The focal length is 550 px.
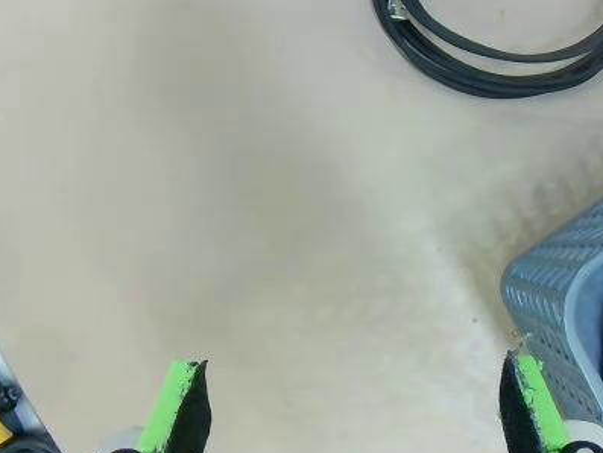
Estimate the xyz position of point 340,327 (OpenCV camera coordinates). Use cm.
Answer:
(2.2, 5.8, 31.2)

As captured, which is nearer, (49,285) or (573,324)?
(573,324)

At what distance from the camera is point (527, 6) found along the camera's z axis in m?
0.302

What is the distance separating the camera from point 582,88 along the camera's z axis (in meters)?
0.299

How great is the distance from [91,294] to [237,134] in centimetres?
13.3

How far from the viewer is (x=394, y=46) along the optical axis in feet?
1.014

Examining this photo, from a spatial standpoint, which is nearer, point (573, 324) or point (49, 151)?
point (573, 324)

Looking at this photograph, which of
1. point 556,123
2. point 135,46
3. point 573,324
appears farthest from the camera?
point 135,46

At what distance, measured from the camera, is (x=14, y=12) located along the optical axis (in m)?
0.329

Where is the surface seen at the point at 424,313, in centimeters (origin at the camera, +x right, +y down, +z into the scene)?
(7.0, 5.1, 30.8)

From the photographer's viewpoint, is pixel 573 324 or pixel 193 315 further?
pixel 193 315

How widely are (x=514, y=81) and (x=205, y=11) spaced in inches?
7.52

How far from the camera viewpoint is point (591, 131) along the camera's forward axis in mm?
299

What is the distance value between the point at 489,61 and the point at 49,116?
27.8cm

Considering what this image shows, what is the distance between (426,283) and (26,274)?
0.827 feet

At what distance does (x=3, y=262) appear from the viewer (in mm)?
329

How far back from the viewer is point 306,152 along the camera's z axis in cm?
31.3

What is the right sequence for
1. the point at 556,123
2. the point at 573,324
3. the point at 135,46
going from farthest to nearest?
the point at 135,46 > the point at 556,123 > the point at 573,324

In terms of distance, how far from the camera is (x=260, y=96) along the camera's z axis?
31.5 centimetres

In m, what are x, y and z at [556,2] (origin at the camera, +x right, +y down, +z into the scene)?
(0.159, -0.143, 0.300)

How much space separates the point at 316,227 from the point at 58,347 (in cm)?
18.4

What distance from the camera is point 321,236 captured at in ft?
1.025
